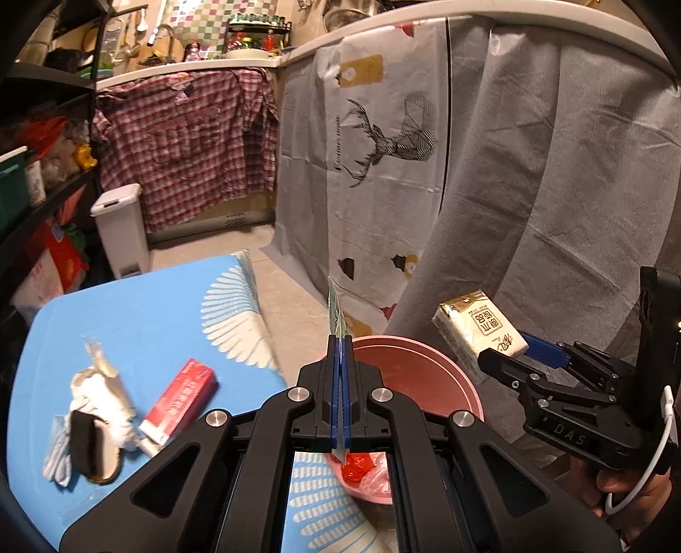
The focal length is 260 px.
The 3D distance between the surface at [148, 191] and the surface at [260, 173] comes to 52.0 cm.
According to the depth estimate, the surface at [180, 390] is 20.9 cm from the camera.
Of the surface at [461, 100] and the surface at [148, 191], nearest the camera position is the surface at [461, 100].
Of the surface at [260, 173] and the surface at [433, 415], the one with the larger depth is the surface at [260, 173].
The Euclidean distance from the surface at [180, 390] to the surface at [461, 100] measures 51.8 cm.
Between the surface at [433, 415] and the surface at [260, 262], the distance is 102.3 cm.
